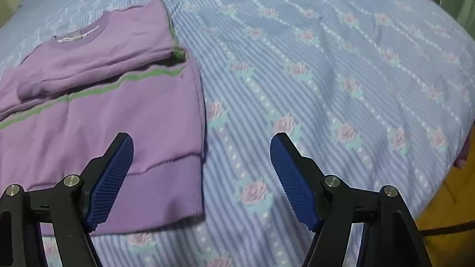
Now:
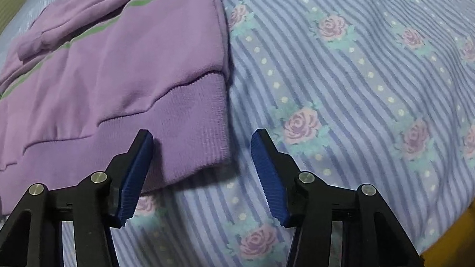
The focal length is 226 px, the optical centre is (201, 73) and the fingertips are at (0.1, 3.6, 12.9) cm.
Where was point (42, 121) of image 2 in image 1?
[50, 168]
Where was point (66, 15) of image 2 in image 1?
[67, 69]
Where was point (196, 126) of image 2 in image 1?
[179, 191]
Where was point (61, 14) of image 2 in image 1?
[61, 66]
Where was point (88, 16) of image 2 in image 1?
[88, 78]
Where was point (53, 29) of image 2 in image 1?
[54, 80]
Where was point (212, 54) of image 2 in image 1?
[193, 141]
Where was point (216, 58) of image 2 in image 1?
[195, 145]
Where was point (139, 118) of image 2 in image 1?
[136, 178]
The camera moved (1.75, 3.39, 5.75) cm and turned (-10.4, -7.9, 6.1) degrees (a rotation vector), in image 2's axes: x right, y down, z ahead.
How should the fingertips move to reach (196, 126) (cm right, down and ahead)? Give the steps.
Same point in image 1: (179, 191)
Lens distortion: large, but it has little effect on this depth
Without the rotation = (179, 191) rotated by (10.4, 7.9, -6.1) degrees = (220, 143)
Disparity in x = 220 - 196 = 24 px
Pixels from centre = 220 - 201 = 19 px
Depth = (focal length * move right - pixels from centre * move ahead) / disparity = (226 * 1.75 - 19 * 5.75) / 24 = (395.5 - 109.25) / 24 = 286.25 / 24 = 11.9 cm
Right of the camera = (x - centre x) * depth / focal length = (196 - 201) * 11.9 / 226 = -0.3 cm
Down from the camera = (y - centre y) * depth / focal length = (126 - 73) * 11.9 / 226 = 2.8 cm
Offset = (right, down, depth) - fingertips = (-0.3, 2.8, 11.9) - (0.1, 3.6, 12.9) = (-0.4, -0.8, -1.0) cm
Would the fingertips close on that exact spot? maybe
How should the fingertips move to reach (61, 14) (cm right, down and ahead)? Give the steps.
Same point in image 1: (61, 66)
Lens distortion: too large to triangulate
Estimated depth ~ 24.6 cm
Right of the camera ~ -18.1 cm
Down from the camera ~ -7.8 cm
Offset = (right, down, depth) - fingertips = (-18.1, -7.8, 24.6) - (0.1, 3.6, 12.9) = (-18.2, -11.4, 11.7) cm
Would the fingertips close on that exact spot? no
